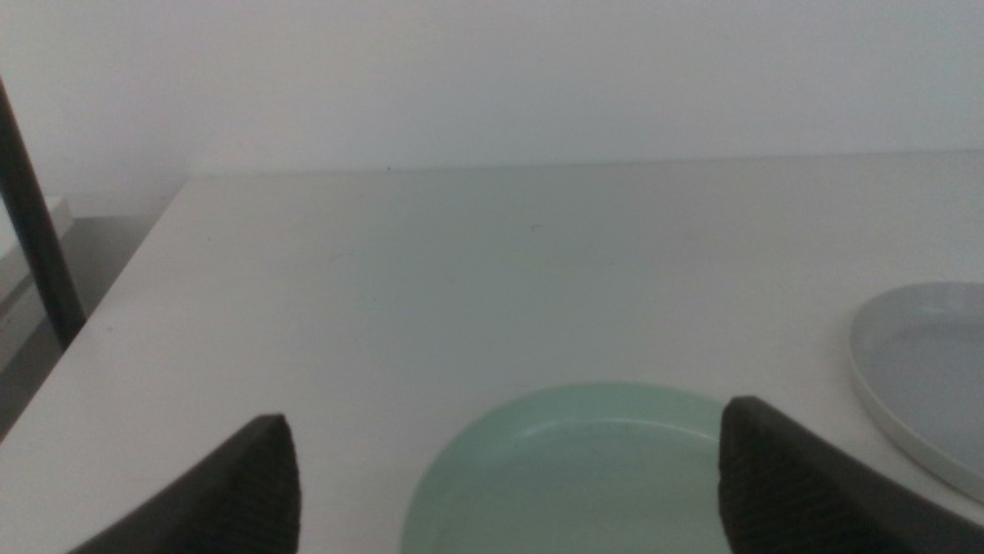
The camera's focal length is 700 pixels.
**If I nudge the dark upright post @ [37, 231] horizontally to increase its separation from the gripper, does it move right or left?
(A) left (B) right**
(A)

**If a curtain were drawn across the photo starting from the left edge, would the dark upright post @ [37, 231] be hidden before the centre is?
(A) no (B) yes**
(B)

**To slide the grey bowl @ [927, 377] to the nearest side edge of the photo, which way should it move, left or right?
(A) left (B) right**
(B)

